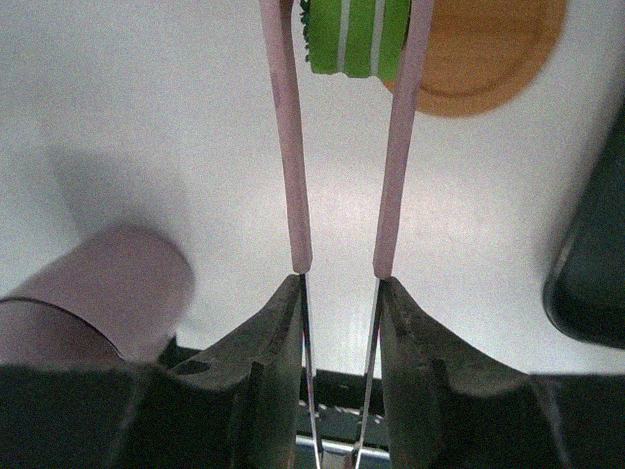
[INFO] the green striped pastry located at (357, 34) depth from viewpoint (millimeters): 106
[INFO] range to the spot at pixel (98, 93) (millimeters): 253
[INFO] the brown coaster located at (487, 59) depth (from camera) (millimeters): 190
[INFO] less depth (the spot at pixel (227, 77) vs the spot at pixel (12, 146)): spot at pixel (227, 77)
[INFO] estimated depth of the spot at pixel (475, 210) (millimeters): 236
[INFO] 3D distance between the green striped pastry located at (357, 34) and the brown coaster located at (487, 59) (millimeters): 114
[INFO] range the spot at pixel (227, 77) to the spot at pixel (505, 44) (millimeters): 141
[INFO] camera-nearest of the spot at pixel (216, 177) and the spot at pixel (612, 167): spot at pixel (612, 167)
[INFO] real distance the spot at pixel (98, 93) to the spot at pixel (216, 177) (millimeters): 81
